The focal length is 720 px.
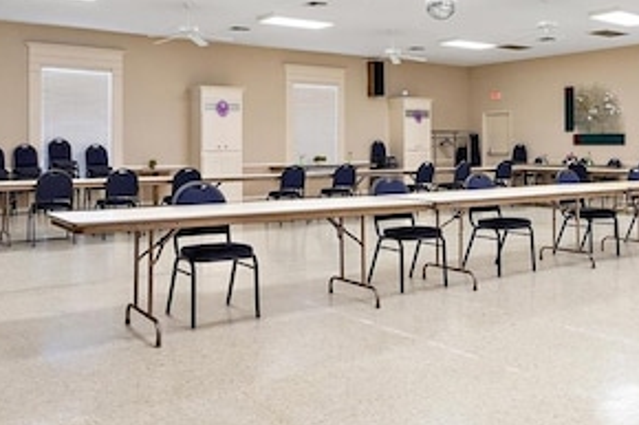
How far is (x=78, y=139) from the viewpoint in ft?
39.2

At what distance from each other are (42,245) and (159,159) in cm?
482

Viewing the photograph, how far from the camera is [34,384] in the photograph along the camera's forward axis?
11.7 feet

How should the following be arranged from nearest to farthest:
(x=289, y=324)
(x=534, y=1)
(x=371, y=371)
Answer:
(x=371, y=371) < (x=289, y=324) < (x=534, y=1)

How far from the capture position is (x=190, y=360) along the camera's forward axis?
12.7 ft

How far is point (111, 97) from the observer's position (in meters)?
12.1

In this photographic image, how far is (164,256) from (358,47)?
745 centimetres

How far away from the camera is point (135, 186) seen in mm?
8473

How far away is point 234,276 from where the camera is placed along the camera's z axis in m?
5.65

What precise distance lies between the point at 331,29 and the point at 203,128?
2.83 m

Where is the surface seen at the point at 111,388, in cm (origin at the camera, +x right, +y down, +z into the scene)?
(-90, 76, 348)

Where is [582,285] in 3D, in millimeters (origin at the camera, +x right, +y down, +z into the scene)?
(2004, 548, 5357)

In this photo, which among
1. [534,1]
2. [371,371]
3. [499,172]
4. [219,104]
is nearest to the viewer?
[371,371]

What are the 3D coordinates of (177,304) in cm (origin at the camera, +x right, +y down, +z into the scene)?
(-93, 60, 512)

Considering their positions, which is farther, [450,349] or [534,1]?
[534,1]

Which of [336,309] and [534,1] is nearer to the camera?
[336,309]

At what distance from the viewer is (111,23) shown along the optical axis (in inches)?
440

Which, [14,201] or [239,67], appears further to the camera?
[239,67]

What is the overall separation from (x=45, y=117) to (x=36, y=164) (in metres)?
0.84

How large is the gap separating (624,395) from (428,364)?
0.95 meters

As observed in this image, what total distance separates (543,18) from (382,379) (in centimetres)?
801

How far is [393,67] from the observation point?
1484 centimetres

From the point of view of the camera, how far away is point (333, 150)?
563 inches
